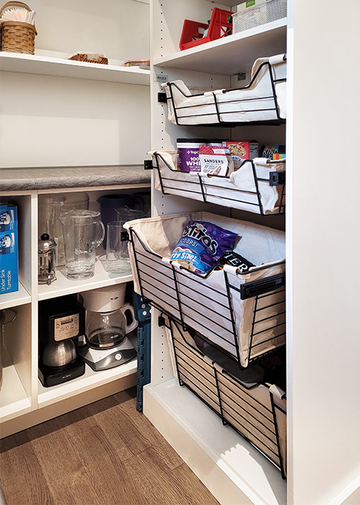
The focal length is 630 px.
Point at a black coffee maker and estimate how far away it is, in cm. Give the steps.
Position in the image: (60, 340)
Opposite edges: (57, 384), (63, 296)
Size in the image = √((63 - 57)² + (384 - 296)²) = 88 px
Real size ≈ 31.7 cm
Depth = focal length · real size / size in the image = 630 · 31.7 / 88 = 226.9 cm
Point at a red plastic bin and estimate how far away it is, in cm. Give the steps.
Position in the image: (212, 33)
Opposite edges: (180, 41), (232, 13)
Size in the image = √((232 - 180)² + (41 - 13)²) = 59 px
Real size ≈ 19.0 cm
Depth = focal length · real size / size in the image = 630 · 19.0 / 59 = 202.9 cm
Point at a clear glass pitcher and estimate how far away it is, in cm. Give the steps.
Position in the image: (81, 242)
Opposite edges: (79, 278), (83, 210)
Size in the image = √((83 - 79)² + (278 - 210)²) = 68 px
Real size ≈ 24.9 cm
Depth = focal length · real size / size in the image = 630 · 24.9 / 68 = 230.7 cm
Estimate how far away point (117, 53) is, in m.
2.61
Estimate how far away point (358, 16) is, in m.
1.74
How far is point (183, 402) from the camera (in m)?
2.24
